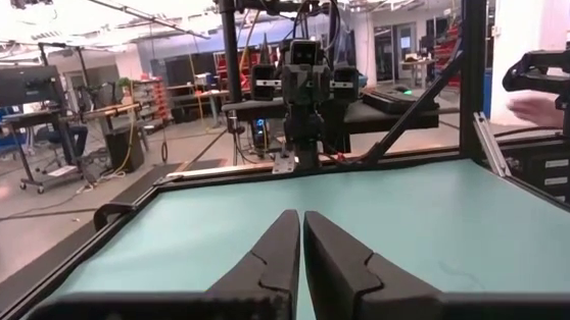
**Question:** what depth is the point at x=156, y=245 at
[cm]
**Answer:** 43.8

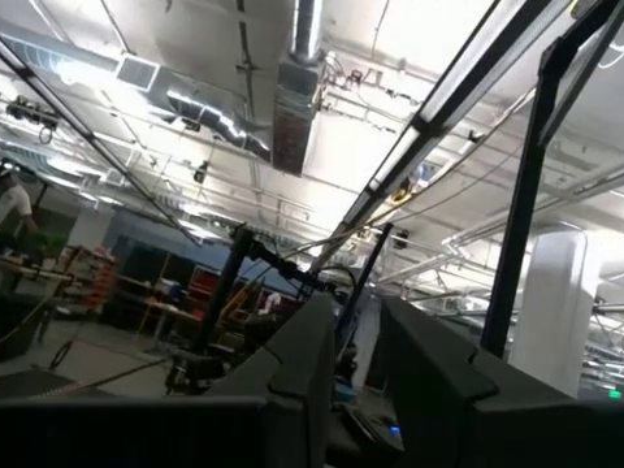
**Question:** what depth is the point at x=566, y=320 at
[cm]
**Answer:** 295.2

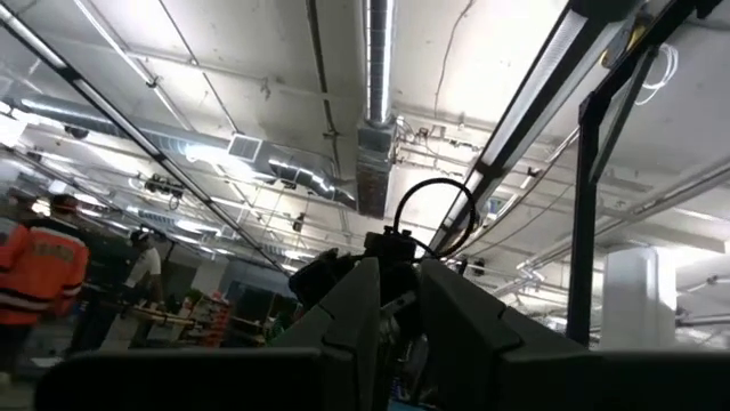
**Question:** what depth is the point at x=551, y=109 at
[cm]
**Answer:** 154.8

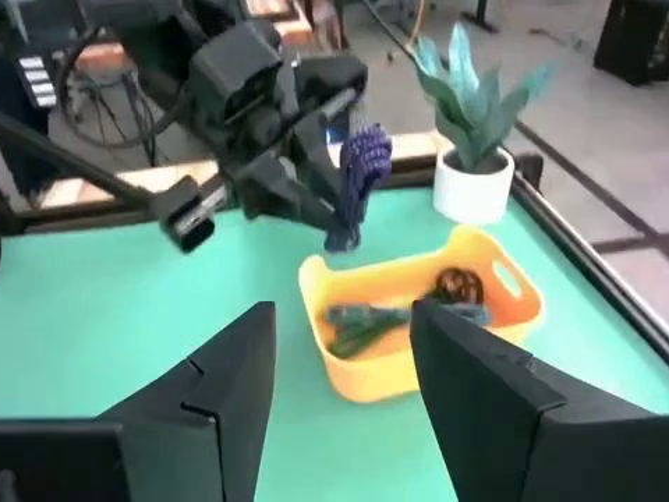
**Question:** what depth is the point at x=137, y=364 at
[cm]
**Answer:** 45.6

